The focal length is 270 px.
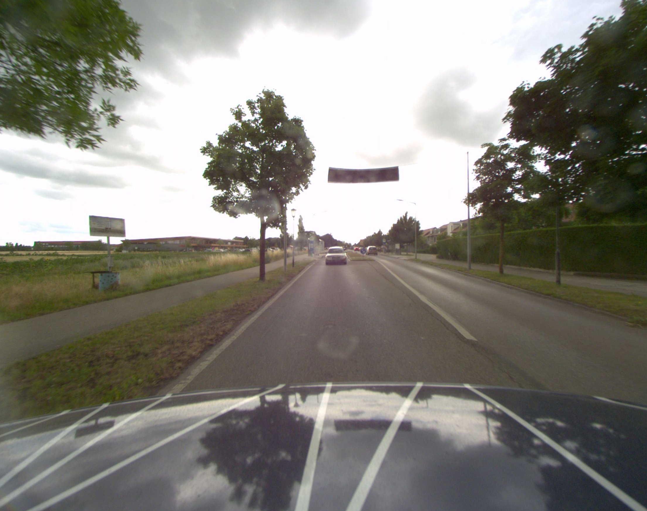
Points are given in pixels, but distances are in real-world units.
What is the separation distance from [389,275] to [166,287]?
10.5m

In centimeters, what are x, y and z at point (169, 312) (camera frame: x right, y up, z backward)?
(-415, -151, -732)

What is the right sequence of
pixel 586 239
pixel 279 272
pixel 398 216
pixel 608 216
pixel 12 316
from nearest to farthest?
pixel 608 216
pixel 12 316
pixel 586 239
pixel 279 272
pixel 398 216

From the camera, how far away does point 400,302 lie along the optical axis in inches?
294

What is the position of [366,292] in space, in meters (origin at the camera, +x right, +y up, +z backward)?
(1.53, -1.30, -9.54)

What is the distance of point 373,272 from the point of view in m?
15.6

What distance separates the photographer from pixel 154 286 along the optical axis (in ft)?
37.2

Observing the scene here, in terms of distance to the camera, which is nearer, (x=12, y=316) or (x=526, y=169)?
(x=12, y=316)

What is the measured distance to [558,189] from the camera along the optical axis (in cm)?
698

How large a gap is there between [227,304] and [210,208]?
4.74 metres

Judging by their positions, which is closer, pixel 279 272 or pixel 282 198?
pixel 282 198

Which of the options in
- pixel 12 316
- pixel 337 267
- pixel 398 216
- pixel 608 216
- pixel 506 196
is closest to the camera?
pixel 608 216

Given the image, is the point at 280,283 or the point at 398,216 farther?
the point at 398,216

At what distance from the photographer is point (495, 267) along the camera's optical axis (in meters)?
17.7

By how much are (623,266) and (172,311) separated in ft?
54.5

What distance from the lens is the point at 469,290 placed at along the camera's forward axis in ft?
32.5

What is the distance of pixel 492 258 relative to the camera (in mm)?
18049

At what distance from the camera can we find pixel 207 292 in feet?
34.5

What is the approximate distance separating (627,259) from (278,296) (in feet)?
45.7

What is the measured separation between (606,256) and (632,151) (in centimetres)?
835

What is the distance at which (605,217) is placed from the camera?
19.5 feet

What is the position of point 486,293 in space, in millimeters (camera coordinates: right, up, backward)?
(5551, -1302, -9051)

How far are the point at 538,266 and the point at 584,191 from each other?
948 centimetres
